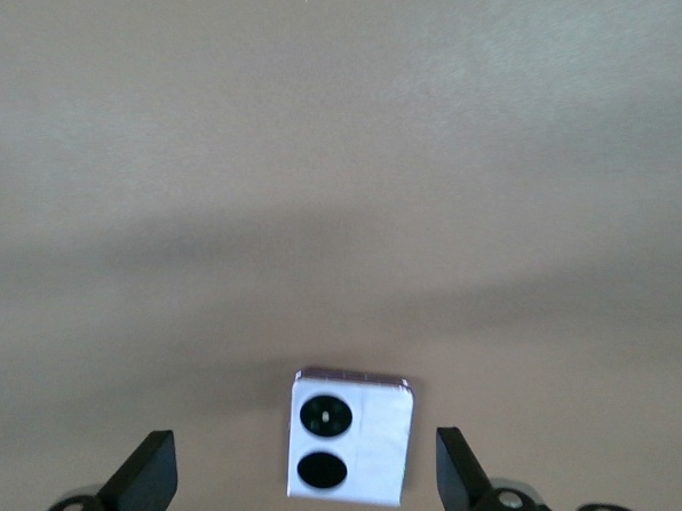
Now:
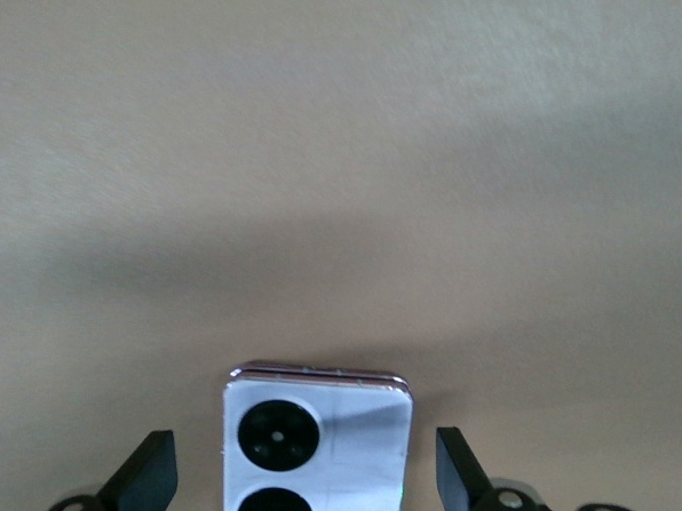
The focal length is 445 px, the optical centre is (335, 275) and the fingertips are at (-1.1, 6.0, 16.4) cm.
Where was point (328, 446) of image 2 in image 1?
[358, 425]
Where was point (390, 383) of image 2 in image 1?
[400, 385]
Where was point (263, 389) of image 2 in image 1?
[317, 387]
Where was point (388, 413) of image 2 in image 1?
[398, 405]
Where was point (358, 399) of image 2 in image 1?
[378, 395]
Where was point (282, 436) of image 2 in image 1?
[328, 417]
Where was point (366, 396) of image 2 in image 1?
[384, 393]
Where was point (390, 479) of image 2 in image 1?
[398, 449]
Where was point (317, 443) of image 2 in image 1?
[350, 422]
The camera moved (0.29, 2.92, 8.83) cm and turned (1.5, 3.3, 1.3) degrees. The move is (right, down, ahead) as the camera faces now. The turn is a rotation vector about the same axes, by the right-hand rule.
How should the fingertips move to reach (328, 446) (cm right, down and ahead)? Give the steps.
In image 1: (358, 425)
Lens distortion: small
Without the rotation = (358, 425) rotated by (-1.5, -3.3, -1.3) degrees = (336, 438)
Disparity in x = 336 - 328 = 8 px, too small to triangulate
Depth by eye ~ 16.6 cm
Right of the camera = (x - centre x) * depth / focal length = (328 - 335) * 16.6 / 445 = -0.3 cm
Down from the camera = (y - centre y) * depth / focal length = (446 - 275) * 16.6 / 445 = 6.4 cm
Offset = (right, down, depth) - fingertips = (-0.3, 6.4, 16.6) - (-1.1, 6.0, 16.4) = (0.8, 0.4, 0.2) cm
Would closing now pinch that exact spot? yes
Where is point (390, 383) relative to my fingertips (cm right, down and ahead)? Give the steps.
In image 1: (400, 385)
Lens distortion: small, but the parallax is too slight for a reliable depth
Depth by eye ~ 17.0 cm
Right of the camera = (x - centre x) * depth / focal length = (390 - 335) * 17.0 / 445 = 2.1 cm
Down from the camera = (y - centre y) * depth / focal length = (383 - 275) * 17.0 / 445 = 4.1 cm
Offset = (right, down, depth) - fingertips = (2.1, 4.1, 17.0) - (-1.1, 6.0, 16.4) = (3.2, -1.9, 0.6) cm
Would closing now pinch that exact spot? maybe
